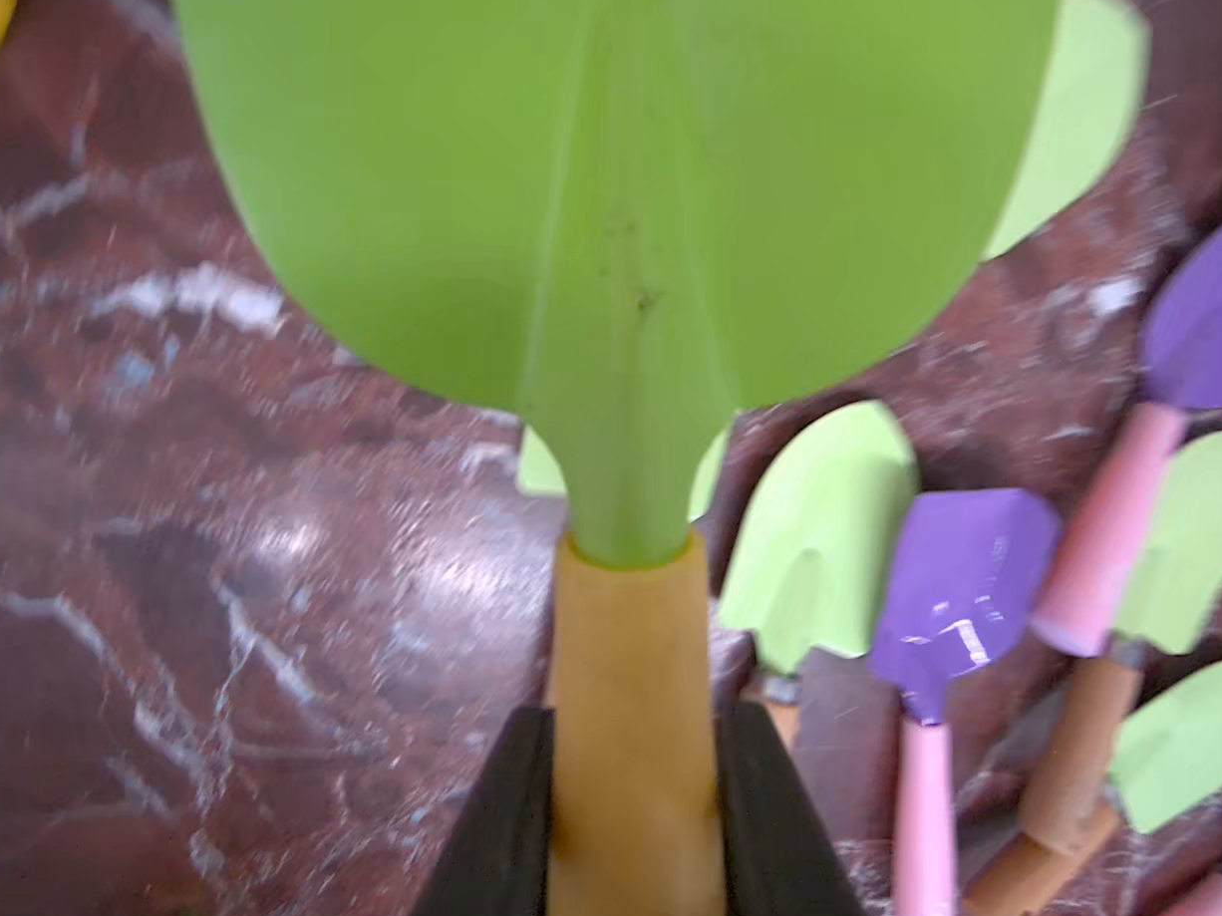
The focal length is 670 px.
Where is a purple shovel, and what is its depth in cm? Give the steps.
Pixel: (978, 540)
Endpoints: (893, 887), (988, 491)
Apparent span = √((988 − 893)² + (887 − 491)²) = 407 px
Real span ≈ 16.9 cm
Distance from the camera = focal length × real span ÷ apparent span = 670 × 16.9 ÷ 407 = 27.8 cm
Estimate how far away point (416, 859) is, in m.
0.26
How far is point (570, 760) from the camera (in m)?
0.07
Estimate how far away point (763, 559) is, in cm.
26.3
